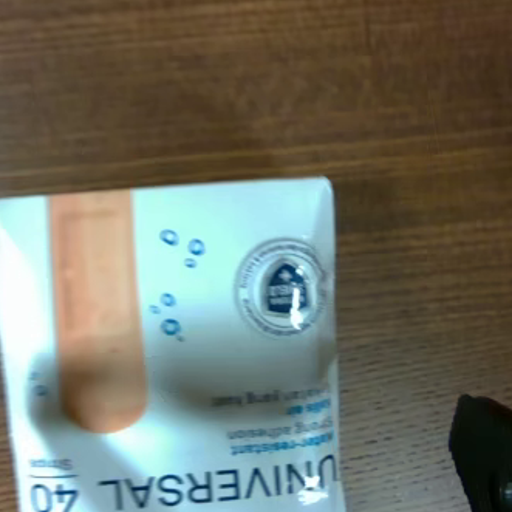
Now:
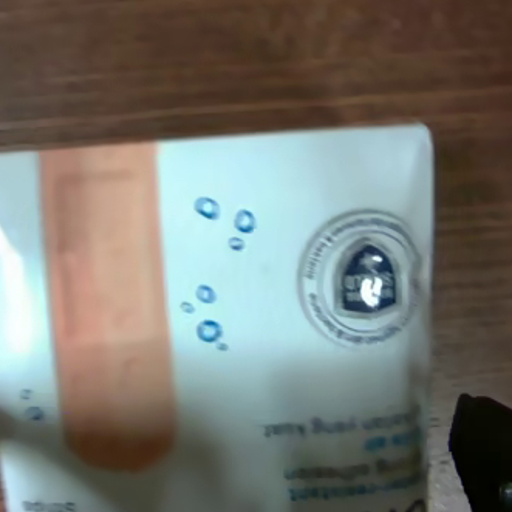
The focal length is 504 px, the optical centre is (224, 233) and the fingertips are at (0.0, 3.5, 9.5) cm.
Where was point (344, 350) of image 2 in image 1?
[269, 340]
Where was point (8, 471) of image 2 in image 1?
[17, 437]
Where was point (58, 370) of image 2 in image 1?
[59, 355]
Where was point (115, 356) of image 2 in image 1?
[101, 345]
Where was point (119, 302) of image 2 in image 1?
[104, 305]
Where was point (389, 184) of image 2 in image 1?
[300, 220]
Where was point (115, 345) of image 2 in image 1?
[101, 337]
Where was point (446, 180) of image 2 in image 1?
[376, 210]
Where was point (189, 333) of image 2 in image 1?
[156, 328]
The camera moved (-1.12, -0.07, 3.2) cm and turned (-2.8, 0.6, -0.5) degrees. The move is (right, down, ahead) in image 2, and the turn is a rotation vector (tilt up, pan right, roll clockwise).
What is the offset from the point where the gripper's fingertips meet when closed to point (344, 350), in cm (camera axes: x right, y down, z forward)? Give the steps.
Match in image 1: (269, 340)
Lens distortion: small
Corrected for the turn = (269, 340) rotated by (2.8, -0.6, 0.5) degrees = (262, 315)
Shift in x = 262 - 344 = -82 px
Pixels from centre = 262 - 224 = 38 px
Depth = (focal length * move right - pixels from centre * move ahead) / shift = (504 * (-1.12) - 38 * 3.2) / (-82) = (-564.48 - 121.6) / (-82) = -686.08 / (-82) = 8.4 cm
Right of the camera = (x - centre x) * depth / focal length = (344 - 224) * 8.4 / 504 = 2.0 cm
Down from the camera = (y - centre y) * depth / focal length = (350 - 233) * 8.4 / 504 = 2.0 cm
From the fingertips = (right, down, depth) - fingertips = (2.0, 2.0, 8.4) - (0.0, 3.5, 9.5) = (2.0, -1.5, -1.1) cm
Between the fingers? no
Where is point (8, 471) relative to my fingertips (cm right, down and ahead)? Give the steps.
Match in image 1: (17, 437)
Lens distortion: small
Corrected for the turn = (17, 437) rotated by (2.8, -0.6, 0.5) degrees = (13, 408)
Shift in y = 408 - 471 = -63 px
Pixels from centre = 408 - 233 = 175 px
Depth = (focal length * move down - pixels from centre * move ahead) / shift = (504 * (-0.07) - 175 * 3.2) / (-63) = (-35.28 - 560) / (-63) = -595.28 / (-63) = 9.4 cm
Right of the camera = (x - centre x) * depth / focal length = (8 - 224) * 9.4 / 504 = -4.0 cm
Down from the camera = (y - centre y) * depth / focal length = (471 - 233) * 9.4 / 504 = 4.4 cm
From the fingertips = (right, down, depth) - fingertips = (-4.0, 4.4, 9.4) - (0.0, 3.5, 9.5) = (-4.0, 0.9, -0.1) cm
Between the fingers? maybe
